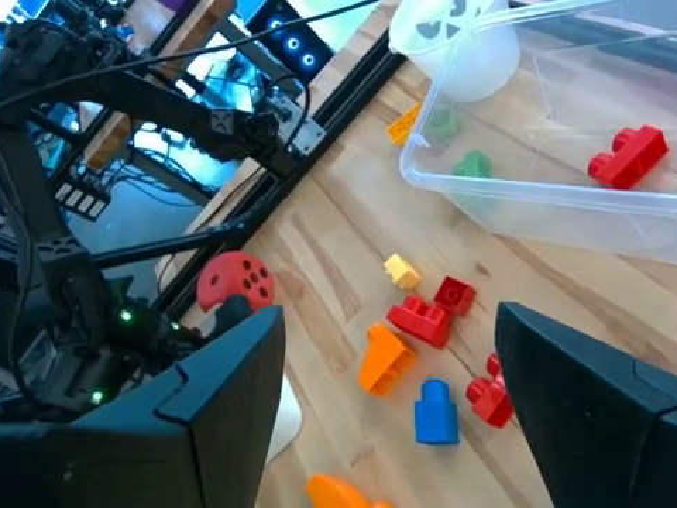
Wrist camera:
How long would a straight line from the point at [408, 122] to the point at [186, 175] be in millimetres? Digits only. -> 1451
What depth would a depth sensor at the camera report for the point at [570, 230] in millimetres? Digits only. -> 402
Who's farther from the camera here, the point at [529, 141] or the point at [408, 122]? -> point at [408, 122]
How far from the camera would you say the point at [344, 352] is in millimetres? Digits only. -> 564
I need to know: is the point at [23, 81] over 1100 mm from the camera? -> no
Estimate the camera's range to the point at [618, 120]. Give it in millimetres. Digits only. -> 464
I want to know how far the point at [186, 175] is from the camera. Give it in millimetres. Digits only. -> 1891
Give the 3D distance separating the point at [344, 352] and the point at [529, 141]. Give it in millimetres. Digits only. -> 331
